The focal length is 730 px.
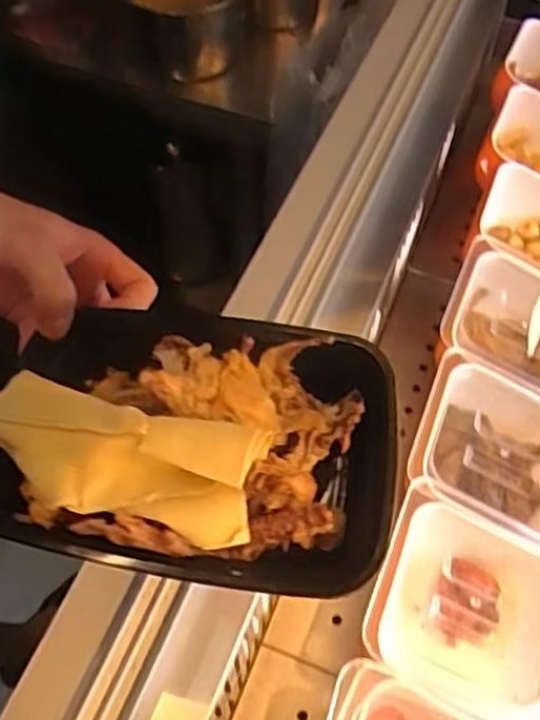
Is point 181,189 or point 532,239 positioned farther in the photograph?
point 181,189

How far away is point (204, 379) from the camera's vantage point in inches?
15.27

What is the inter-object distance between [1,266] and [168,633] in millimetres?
260

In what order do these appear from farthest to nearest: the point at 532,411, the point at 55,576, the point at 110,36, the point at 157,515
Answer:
the point at 55,576, the point at 110,36, the point at 532,411, the point at 157,515

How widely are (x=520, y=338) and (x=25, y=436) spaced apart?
0.61 m

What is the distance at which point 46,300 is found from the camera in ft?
1.34

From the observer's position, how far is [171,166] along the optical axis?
1341 mm

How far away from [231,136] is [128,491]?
809mm

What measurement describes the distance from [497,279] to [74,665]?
1.951 ft

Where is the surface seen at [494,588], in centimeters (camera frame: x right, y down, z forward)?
(20.4, 20.7, 66.7)

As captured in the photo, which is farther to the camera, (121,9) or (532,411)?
(121,9)

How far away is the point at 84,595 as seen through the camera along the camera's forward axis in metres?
0.51

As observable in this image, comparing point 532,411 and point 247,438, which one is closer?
point 247,438

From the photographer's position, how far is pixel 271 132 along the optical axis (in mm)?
1005

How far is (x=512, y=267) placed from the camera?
823 millimetres

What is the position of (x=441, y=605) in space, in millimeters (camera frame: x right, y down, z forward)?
(147, 210, 629)

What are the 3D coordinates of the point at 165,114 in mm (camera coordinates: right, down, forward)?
(-160, -376, 1105)

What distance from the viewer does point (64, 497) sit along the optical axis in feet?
1.16

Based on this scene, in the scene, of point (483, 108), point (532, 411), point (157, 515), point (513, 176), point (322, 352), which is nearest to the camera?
point (157, 515)

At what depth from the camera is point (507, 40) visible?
124.2cm

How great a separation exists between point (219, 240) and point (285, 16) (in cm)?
42.8

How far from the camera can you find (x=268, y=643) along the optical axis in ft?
2.31

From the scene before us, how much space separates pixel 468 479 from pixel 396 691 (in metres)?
0.23
